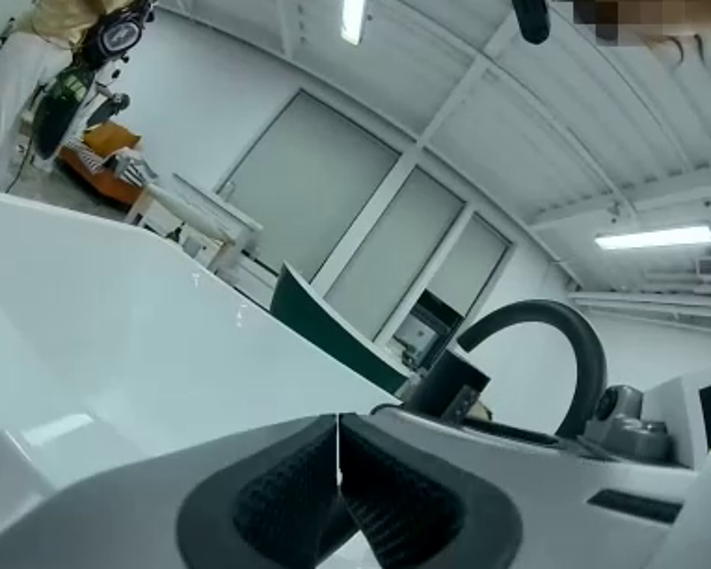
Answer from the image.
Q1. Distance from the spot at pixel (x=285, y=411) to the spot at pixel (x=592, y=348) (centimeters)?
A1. 78.8

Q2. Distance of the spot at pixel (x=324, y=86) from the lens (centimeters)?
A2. 315.8

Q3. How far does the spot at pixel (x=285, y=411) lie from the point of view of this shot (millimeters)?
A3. 788

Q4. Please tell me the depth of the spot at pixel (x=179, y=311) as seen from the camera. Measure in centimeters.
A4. 72.1

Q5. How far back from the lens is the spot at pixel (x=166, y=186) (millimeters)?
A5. 2444

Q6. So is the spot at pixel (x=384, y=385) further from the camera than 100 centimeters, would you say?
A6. Yes

